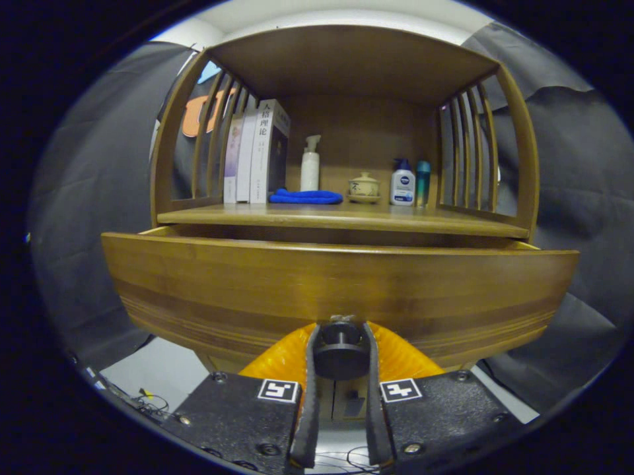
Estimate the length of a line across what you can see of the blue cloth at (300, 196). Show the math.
Real size: about 14.5 cm
Opposite edges: (271, 196), (342, 197)
Size in the image = sqrt((342 - 271)^2 + (197 - 196)^2) = 71 px
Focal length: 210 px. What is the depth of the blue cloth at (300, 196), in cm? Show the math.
Distance = focal length * real size / size in the image = 210 * 14.5 / 71 = 42.9 cm
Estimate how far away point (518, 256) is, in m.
0.13
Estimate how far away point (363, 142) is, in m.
0.51
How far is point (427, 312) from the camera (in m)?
0.14
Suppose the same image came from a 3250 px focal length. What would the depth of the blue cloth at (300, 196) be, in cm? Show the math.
Distance = focal length * real size / size in the image = 3250 * 14.5 / 71 = 663.7 cm
